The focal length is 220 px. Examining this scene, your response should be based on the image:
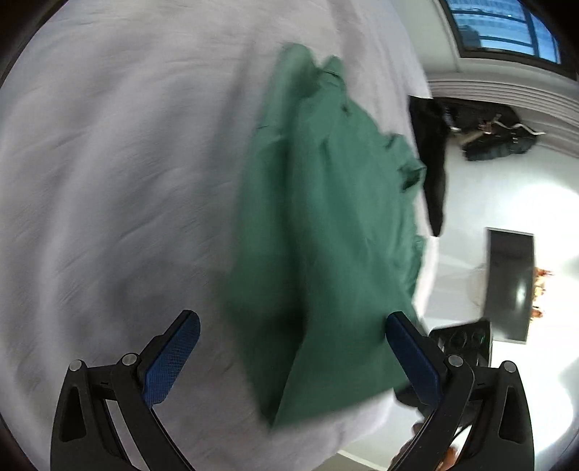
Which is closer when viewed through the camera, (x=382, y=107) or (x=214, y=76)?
(x=214, y=76)

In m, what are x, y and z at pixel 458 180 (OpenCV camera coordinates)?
(1.190, -0.456, 1.197)

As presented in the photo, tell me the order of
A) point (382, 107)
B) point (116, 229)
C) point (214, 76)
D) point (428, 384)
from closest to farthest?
point (428, 384) → point (116, 229) → point (214, 76) → point (382, 107)

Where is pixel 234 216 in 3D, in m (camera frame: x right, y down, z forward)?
(-0.033, -0.017, 0.128)

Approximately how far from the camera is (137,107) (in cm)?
7.5

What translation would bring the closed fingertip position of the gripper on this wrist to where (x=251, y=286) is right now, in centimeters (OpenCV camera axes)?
(-2.5, -0.9, 0.7)

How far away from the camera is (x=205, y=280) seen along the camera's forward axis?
11.7 cm

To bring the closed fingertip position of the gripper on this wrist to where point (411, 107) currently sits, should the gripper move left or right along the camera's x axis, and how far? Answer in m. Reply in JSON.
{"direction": "right", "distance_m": 0.326}

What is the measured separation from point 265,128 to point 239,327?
0.132 metres

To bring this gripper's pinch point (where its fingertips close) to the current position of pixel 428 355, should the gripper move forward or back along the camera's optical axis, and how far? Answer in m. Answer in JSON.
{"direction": "back", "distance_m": 0.066}

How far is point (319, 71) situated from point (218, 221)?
17.8cm

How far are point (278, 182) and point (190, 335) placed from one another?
105 mm

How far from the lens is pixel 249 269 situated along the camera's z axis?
0.445 feet

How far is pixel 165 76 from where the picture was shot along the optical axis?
80 mm

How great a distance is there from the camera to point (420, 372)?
0.212ft

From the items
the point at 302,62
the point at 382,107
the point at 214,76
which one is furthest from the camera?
the point at 382,107

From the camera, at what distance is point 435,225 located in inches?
23.78

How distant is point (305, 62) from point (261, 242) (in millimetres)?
169

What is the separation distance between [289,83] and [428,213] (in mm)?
621

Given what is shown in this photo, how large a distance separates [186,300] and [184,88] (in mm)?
118

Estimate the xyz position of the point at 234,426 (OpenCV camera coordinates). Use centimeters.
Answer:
(-4.6, 14.8, 13.1)

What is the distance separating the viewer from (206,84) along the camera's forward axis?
0.098 metres

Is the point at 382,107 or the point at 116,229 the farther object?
the point at 382,107

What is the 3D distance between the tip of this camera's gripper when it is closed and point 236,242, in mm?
48

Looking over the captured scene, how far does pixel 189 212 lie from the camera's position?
0.350 feet

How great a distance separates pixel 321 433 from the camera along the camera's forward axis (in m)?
0.253

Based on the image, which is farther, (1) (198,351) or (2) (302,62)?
(2) (302,62)
